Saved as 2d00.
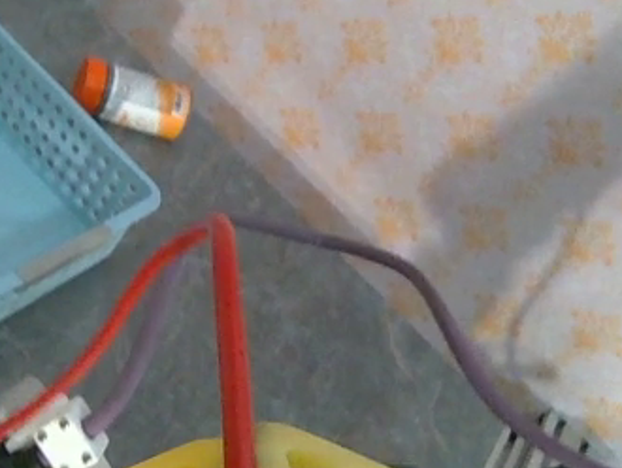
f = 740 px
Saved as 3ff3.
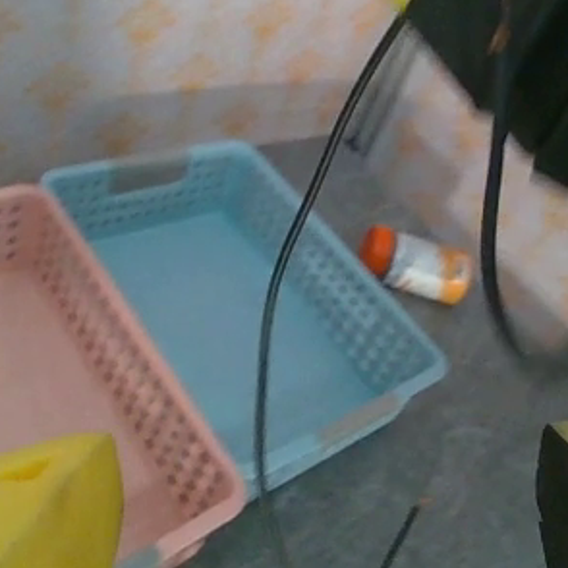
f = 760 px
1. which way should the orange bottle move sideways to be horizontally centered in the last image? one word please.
left
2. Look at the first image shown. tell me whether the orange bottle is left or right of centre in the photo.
left
